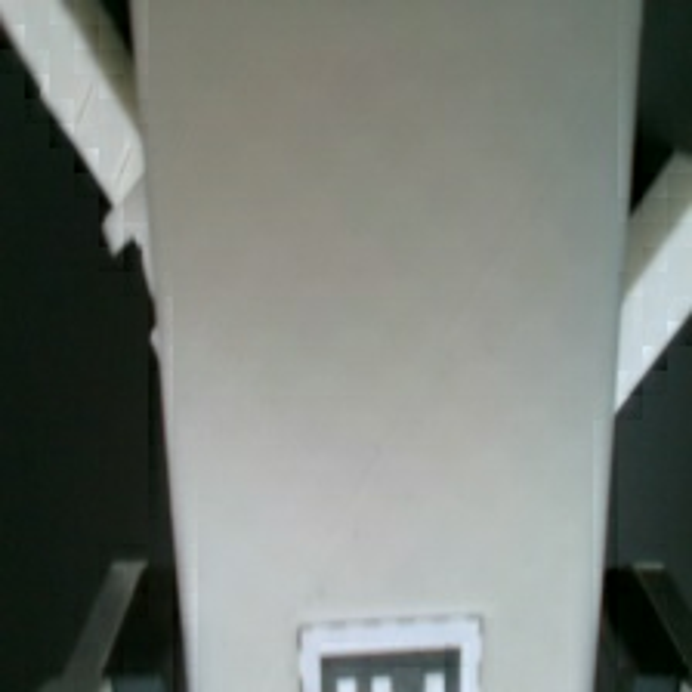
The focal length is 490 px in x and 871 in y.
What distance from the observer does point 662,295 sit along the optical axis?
0.196 metres

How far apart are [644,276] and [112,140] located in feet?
0.691

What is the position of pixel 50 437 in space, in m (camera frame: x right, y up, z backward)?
(-0.155, -0.028, -0.253)

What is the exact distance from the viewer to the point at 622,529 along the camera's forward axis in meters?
0.240

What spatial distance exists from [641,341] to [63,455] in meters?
0.275

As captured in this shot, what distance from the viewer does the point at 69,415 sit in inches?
9.83

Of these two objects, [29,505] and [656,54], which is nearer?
[656,54]

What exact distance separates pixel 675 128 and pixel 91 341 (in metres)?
0.272

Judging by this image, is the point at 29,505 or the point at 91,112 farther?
the point at 29,505

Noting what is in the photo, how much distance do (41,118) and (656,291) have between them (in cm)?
26.8

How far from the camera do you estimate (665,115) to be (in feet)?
0.678

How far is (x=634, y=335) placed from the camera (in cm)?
20.0

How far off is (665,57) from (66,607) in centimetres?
33.3

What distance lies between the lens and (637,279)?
0.651ft

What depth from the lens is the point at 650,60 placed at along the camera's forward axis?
203 millimetres

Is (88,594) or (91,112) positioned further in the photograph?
(88,594)

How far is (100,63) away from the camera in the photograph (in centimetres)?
18.5

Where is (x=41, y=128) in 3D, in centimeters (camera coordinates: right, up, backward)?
(-14.1, 5.4, -22.3)

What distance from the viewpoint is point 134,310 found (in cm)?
23.7

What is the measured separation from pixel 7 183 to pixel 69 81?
0.071 meters

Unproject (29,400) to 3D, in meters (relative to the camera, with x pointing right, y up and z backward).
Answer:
(-0.163, -0.017, -0.249)
